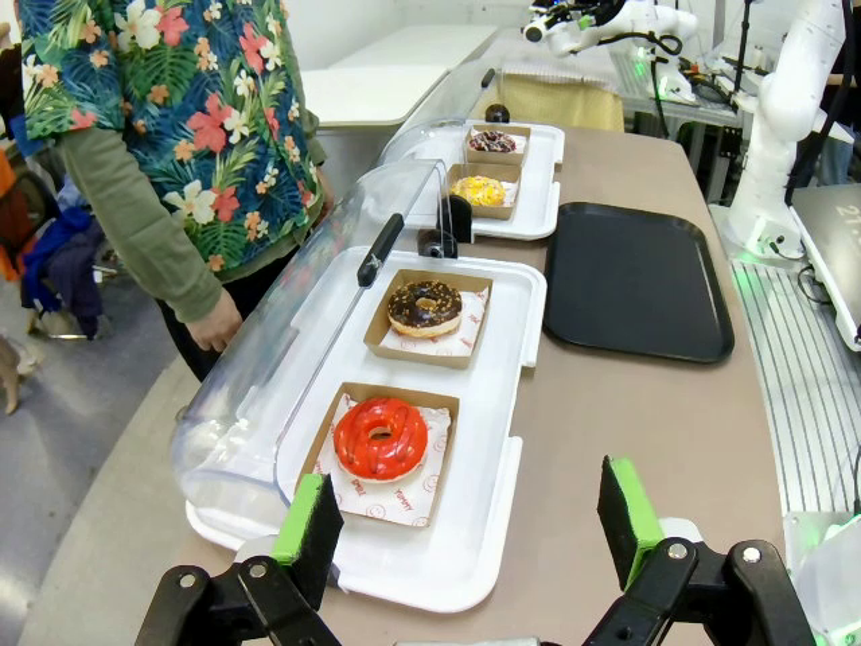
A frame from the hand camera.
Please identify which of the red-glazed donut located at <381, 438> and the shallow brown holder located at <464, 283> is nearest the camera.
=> The red-glazed donut
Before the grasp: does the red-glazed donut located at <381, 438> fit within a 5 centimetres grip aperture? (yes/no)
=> No
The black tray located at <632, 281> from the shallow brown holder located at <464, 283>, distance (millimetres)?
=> Approximately 245 millimetres
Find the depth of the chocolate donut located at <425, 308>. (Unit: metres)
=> Approximately 0.598 metres
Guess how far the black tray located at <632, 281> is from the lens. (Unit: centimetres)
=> Approximately 65.7 centimetres
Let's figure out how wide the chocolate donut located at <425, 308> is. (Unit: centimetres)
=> Approximately 9.1 centimetres
